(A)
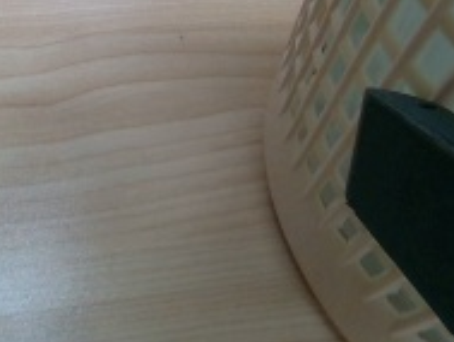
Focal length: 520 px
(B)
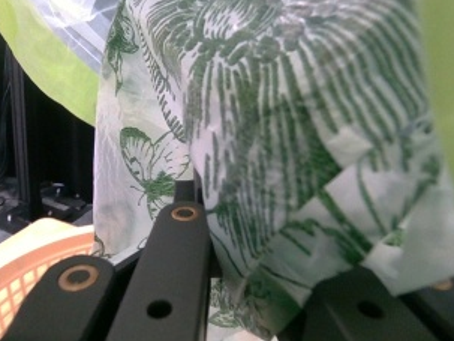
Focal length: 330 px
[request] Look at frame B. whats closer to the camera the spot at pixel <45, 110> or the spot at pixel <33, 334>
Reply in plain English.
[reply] Between the spot at pixel <45, 110> and the spot at pixel <33, 334>, the one more in the foreground is the spot at pixel <33, 334>.
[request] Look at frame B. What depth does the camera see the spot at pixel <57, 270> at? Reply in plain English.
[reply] The depth of the spot at pixel <57, 270> is 5.8 centimeters.
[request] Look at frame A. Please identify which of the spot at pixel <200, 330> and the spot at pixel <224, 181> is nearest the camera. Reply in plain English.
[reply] Of the spot at pixel <224, 181> and the spot at pixel <200, 330>, the one nearer the lens is the spot at pixel <200, 330>.
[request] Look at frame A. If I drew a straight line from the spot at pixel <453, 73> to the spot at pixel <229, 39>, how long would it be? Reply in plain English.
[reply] distance from the spot at pixel <453, 73> to the spot at pixel <229, 39> is roughly 13.2 centimeters
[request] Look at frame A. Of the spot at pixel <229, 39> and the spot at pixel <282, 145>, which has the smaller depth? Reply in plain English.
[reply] Of the spot at pixel <229, 39> and the spot at pixel <282, 145>, the lower depth value goes to the spot at pixel <282, 145>.
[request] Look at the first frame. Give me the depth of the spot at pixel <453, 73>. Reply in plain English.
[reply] The spot at pixel <453, 73> has a depth from the camera of 10.1 centimeters.
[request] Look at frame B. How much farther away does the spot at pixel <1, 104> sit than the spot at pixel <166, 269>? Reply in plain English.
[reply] Depth-wise, the spot at pixel <1, 104> exceeds the spot at pixel <166, 269> by 156.2 centimeters.
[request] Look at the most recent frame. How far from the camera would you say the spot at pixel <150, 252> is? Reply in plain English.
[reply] The camera sees the spot at pixel <150, 252> at a depth of 6.4 centimeters.
